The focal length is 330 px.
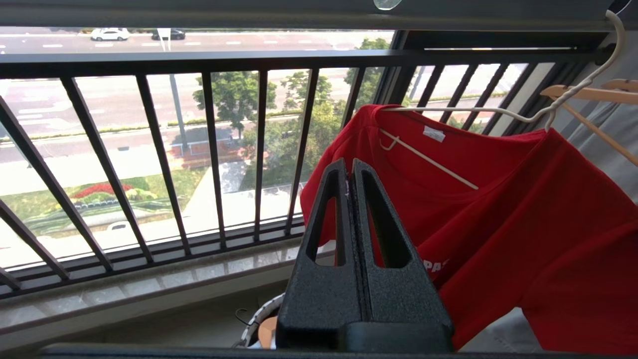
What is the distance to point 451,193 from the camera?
397 millimetres

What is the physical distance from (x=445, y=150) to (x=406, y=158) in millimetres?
47

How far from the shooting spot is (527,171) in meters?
0.347

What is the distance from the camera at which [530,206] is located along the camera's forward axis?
0.356 meters

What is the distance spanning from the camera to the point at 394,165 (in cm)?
41.9

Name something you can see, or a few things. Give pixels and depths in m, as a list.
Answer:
- garment [498,209]: 0.373 m

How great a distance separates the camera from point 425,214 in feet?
1.364

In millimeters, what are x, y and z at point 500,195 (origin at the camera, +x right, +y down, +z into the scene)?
(197, 13, 364)

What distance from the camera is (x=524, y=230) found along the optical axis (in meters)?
0.367

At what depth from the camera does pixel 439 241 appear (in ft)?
1.355

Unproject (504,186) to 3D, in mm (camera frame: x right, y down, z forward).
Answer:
(198, 2, 359)

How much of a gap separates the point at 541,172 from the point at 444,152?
101 millimetres

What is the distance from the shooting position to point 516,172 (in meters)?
0.350

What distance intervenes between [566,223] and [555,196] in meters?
0.034

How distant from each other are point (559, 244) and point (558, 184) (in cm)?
7.2
